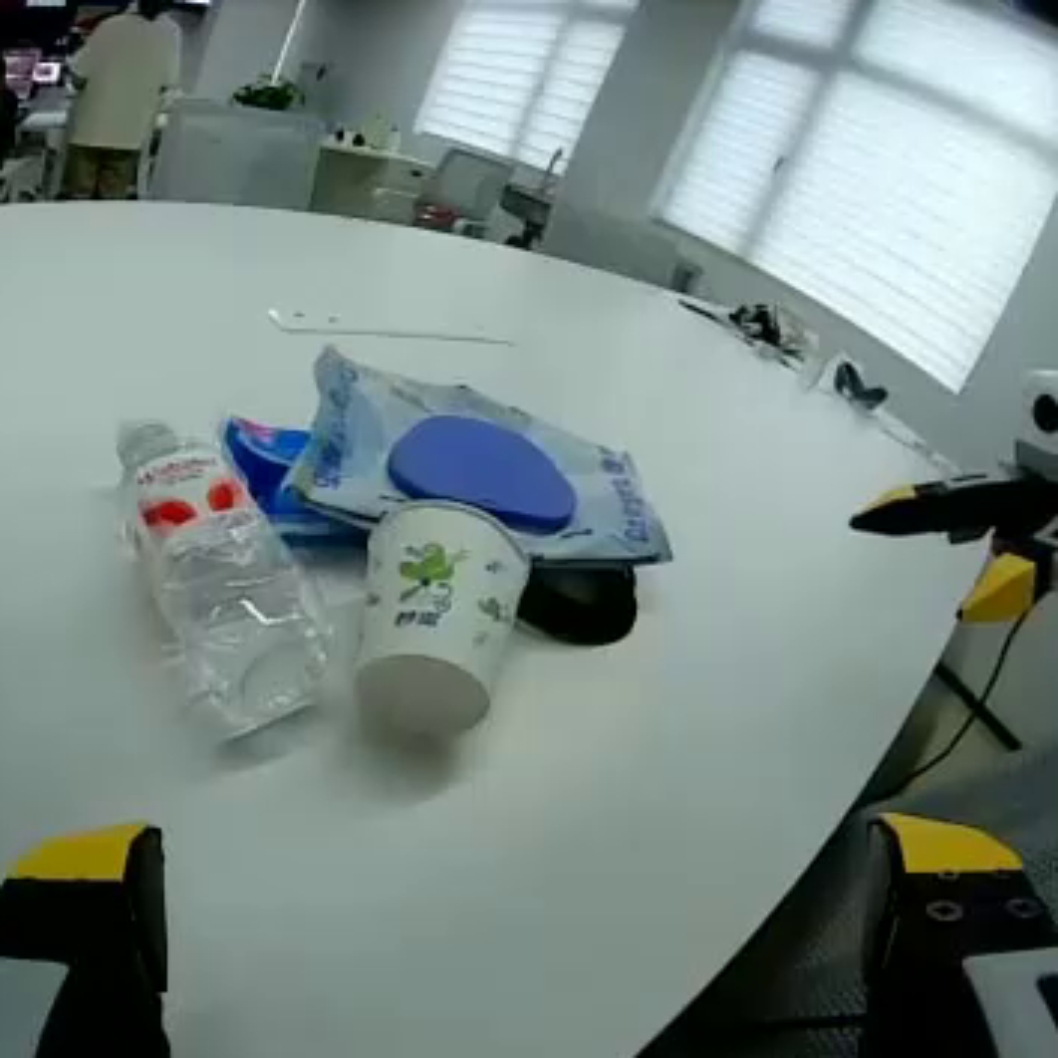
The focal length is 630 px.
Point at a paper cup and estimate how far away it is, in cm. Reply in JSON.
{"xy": [446, 575], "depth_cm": 24.6}
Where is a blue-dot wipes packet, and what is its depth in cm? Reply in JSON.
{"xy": [366, 404], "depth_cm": 34.2}
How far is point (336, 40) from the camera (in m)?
4.46
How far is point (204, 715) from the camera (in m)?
0.22
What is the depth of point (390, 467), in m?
0.33
